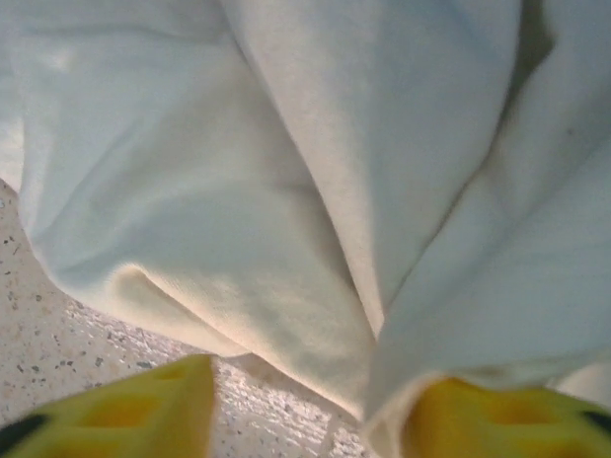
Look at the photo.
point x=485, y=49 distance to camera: 4.7 inches
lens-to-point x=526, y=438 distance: 2.3 inches
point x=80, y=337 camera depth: 5.7 inches
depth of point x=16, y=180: 5.8 inches
